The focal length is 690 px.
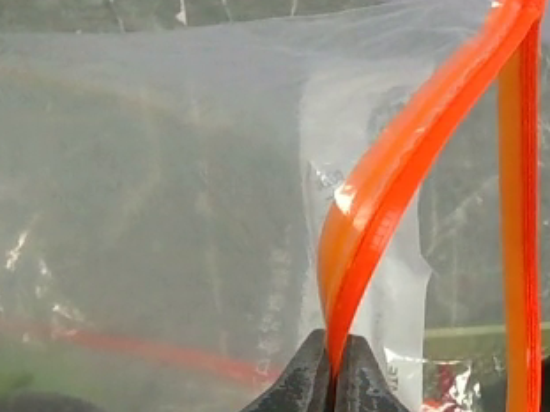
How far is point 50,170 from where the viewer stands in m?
0.424

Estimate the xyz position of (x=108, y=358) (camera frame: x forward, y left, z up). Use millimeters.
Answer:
(354, 82, -76)

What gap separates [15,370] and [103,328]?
1.77 inches

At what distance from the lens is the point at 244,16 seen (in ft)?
2.133

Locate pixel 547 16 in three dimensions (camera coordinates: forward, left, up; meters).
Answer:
(0.790, -0.317, 0.221)

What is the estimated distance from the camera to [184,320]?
14.26 inches

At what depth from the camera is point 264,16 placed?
0.661 m

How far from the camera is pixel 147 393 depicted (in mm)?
343

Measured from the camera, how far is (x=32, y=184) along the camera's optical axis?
0.417m

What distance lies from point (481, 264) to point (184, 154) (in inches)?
11.54

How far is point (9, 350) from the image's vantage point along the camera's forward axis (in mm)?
353

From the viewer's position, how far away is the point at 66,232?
1.288 ft

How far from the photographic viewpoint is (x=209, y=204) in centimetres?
39.4

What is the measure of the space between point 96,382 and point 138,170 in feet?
0.414

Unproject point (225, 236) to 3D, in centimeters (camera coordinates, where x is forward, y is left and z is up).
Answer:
(38.2, 2.6, -1.7)

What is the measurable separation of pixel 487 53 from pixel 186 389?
24.4 centimetres
